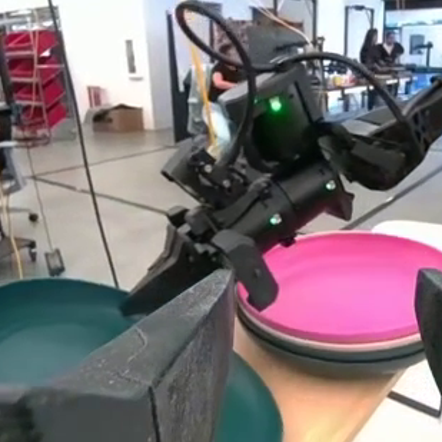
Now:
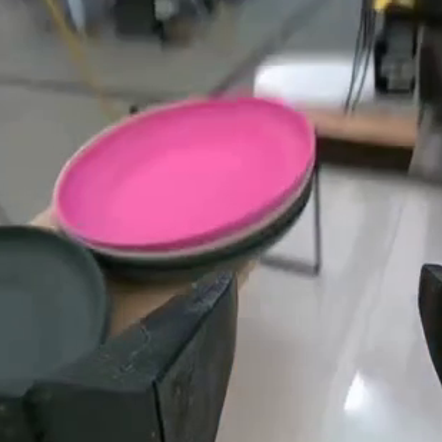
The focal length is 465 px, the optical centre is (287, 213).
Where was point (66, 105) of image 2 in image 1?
hidden
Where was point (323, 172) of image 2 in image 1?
out of view
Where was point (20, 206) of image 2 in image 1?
hidden
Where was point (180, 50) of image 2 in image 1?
hidden
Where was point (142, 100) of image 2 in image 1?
hidden
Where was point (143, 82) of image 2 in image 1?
hidden
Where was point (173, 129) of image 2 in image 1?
[334, 253]
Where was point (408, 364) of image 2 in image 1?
out of view
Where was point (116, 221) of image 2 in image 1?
[285, 316]
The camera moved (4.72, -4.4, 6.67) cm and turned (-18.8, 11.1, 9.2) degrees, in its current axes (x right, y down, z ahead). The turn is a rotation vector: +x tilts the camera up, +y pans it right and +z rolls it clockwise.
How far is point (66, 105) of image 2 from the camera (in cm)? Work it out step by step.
Same point in image 1: hidden, so can't triangulate
Depth ≈ 287.7 cm
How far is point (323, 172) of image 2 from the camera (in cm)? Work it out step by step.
Same point in image 1: out of view, so can't triangulate
Depth ≈ 67.6 cm
